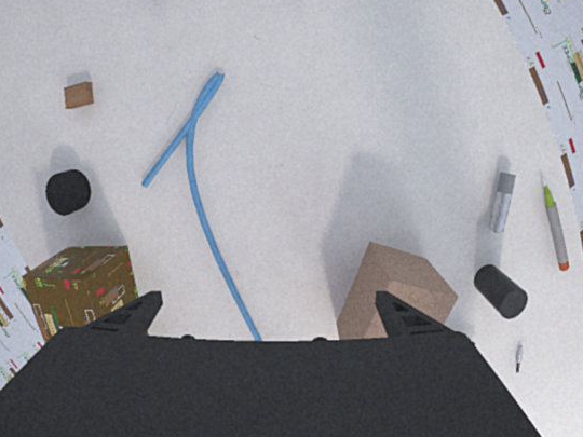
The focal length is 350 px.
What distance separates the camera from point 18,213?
28.3 cm

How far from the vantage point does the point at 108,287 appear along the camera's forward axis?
249 millimetres

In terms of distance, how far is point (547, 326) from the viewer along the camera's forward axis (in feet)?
1.00

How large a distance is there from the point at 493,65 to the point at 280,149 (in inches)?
7.52

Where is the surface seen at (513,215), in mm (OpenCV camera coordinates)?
(197, -2, 272)

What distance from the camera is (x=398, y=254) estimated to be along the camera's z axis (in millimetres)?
270

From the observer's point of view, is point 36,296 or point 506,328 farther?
point 506,328

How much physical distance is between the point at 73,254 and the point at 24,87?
166 mm

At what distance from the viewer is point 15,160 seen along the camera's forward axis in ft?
0.88

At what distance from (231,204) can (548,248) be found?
0.984 feet

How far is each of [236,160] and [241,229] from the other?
0.06 metres

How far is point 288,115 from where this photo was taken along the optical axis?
25.6 centimetres

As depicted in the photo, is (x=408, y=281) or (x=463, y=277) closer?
(x=408, y=281)

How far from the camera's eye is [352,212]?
275 millimetres

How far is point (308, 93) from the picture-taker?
251 mm

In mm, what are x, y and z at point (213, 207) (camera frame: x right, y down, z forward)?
(-62, -9, 277)
